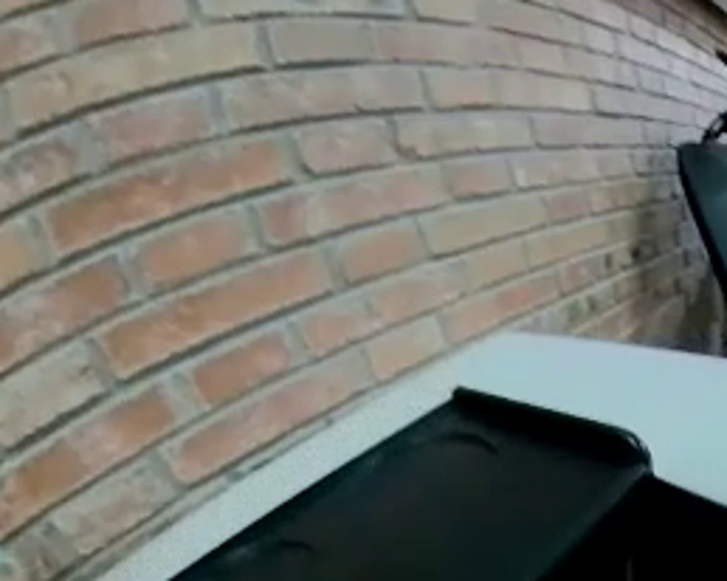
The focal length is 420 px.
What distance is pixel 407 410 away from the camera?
1.582 ft

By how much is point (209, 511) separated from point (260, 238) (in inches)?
11.20

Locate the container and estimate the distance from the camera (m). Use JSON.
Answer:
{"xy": [367, 571], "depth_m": 0.156}

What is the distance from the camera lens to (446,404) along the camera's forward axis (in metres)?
0.268

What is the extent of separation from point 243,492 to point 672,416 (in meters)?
0.432

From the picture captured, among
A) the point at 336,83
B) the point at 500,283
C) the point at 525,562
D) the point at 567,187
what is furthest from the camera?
the point at 567,187

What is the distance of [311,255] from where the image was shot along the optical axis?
1.682 ft

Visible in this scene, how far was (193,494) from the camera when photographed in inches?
17.18

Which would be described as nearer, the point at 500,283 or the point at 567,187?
the point at 500,283

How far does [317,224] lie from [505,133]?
0.331 metres

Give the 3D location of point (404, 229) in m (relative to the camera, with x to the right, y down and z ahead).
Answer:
(0.049, -0.076, 0.568)

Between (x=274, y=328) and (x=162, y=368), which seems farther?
(x=274, y=328)

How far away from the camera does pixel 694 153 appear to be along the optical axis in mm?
720

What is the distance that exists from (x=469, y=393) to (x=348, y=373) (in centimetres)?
28.7

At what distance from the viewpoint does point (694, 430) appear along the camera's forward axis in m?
0.252

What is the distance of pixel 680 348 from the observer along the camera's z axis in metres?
0.961

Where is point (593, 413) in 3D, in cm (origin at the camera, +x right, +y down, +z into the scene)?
(19.9, 10.0, 32.9)

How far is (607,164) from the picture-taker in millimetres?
772
